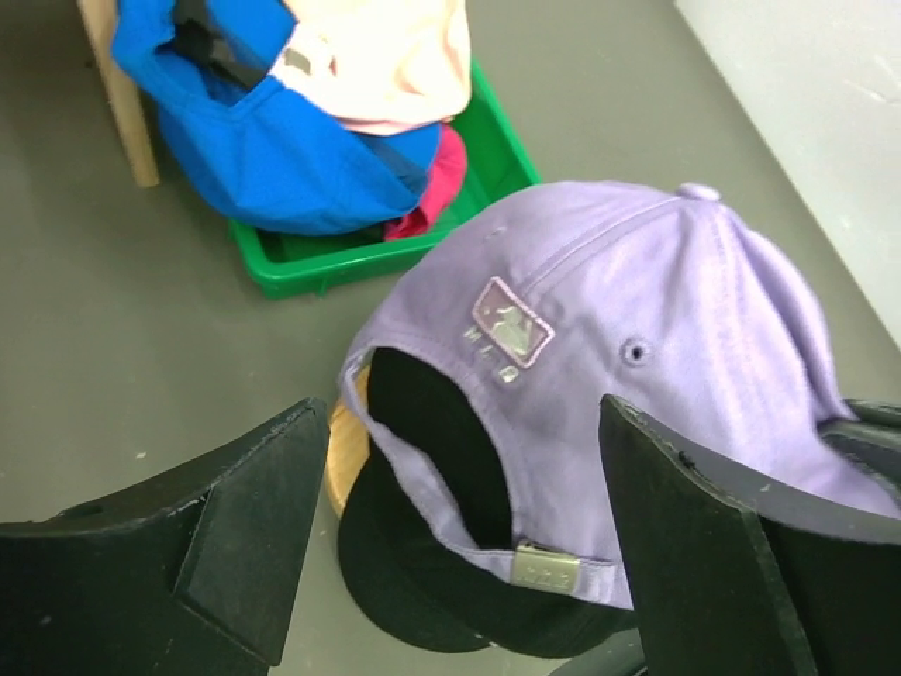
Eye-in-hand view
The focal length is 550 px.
I need to center on the lavender hat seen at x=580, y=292. Shift left or right?
right

